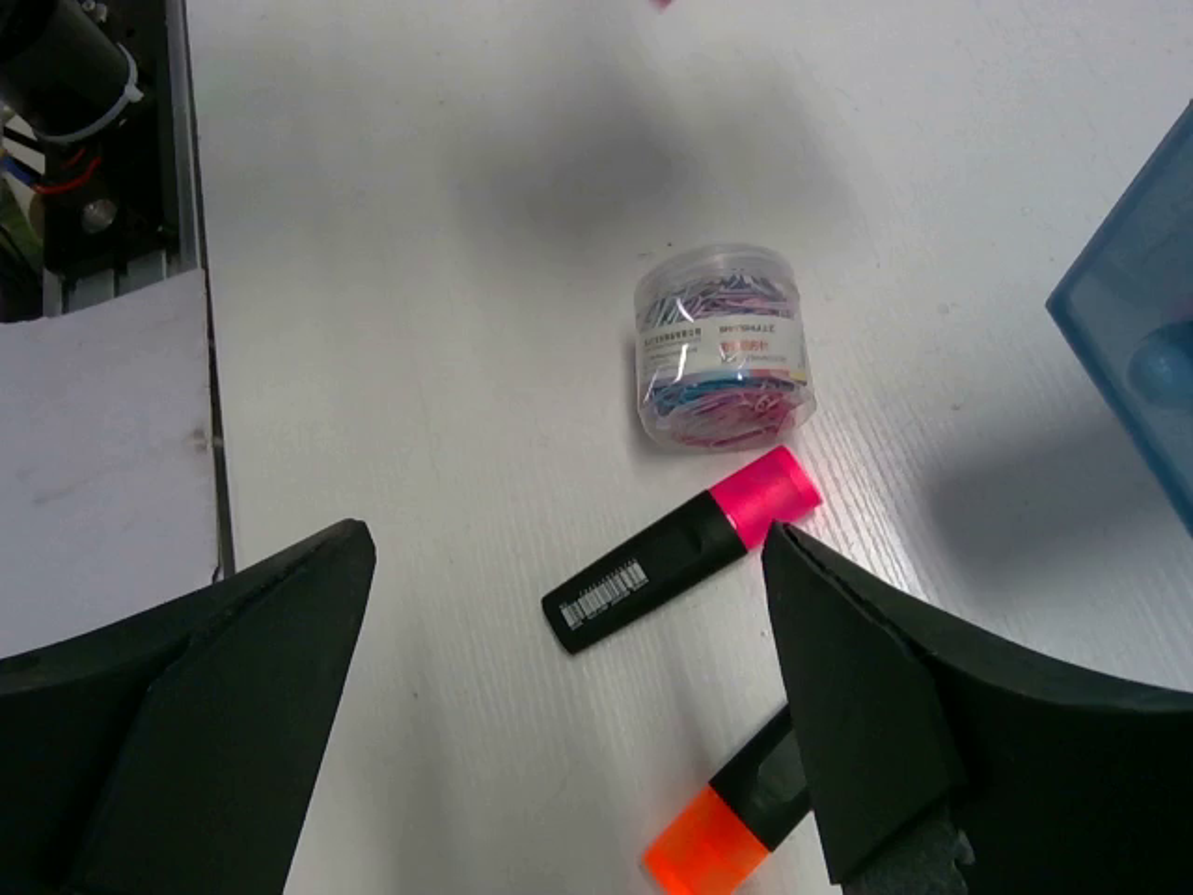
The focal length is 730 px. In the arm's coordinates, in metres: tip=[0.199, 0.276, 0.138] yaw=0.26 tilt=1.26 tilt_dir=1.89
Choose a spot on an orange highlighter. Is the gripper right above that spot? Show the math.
Orange highlighter: pixel (727, 825)
Where the gripper would land: (635, 623)
Gap right in the picture ≈ 0.029 m
Gap up in the picture ≈ -0.063 m
Picture right, in the arm's axes = (cos(yaw), sin(yaw)) = (cos(0.26), sin(0.26)) = (0.966, 0.257)
Picture up, in the arm's axes = (-sin(yaw), cos(yaw)) = (-0.257, 0.966)
Move = gap right * picture right + gap up * picture up = 0.029 * (0.966, 0.257) + (-0.063) * (-0.257, 0.966) = (0.044, -0.053) m
New position = tip + move = (0.199, 0.276) + (0.044, -0.053) = (0.243, 0.223) m
Distance to move = sqrt(0.044^2 + (-0.053)^2) = 0.069 m
Lined up (within 0.02 m)? 0.069 >= 0.02, so no
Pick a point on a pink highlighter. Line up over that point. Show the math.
Pink highlighter: pixel (681, 552)
Where the gripper would land: (635, 623)
Gap right in the picture ≈ 0.017 m
Gap up in the picture ≈ 0.022 m
Picture right, in the arm's axes = (cos(yaw), sin(yaw)) = (cos(0.26), sin(0.26)) = (0.966, 0.257)
Picture up, in the arm's axes = (-sin(yaw), cos(yaw)) = (-0.257, 0.966)
Move = gap right * picture right + gap up * picture up = 0.017 * (0.966, 0.257) + 0.022 * (-0.257, 0.966) = (0.011, 0.026) m
New position = tip + move = (0.199, 0.276) + (0.011, 0.026) = (0.210, 0.302) m
Distance to move = sqrt(0.011^2 + 0.026^2) = 0.028 m
Lined up before the move (within 0.02 m)? 0.028 >= 0.02, so no
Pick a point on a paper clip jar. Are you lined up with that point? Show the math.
Paper clip jar: pixel (724, 347)
Where the gripper would land: (635, 623)
Gap right in the picture ≈ 0.036 m
Gap up in the picture ≈ 0.080 m
Picture right, in the arm's axes = (cos(yaw), sin(yaw)) = (cos(0.26), sin(0.26)) = (0.966, 0.257)
Picture up, in the arm's axes = (-sin(yaw), cos(yaw)) = (-0.257, 0.966)
Move = gap right * picture right + gap up * picture up = 0.036 * (0.966, 0.257) + 0.080 * (-0.257, 0.966) = (0.014, 0.087) m
New position = tip + move = (0.199, 0.276) + (0.014, 0.087) = (0.213, 0.363) m
Distance to move = sqrt(0.014^2 + 0.087^2) = 0.088 m
Lined up (within 0.02 m)? 0.088 >= 0.02, so no
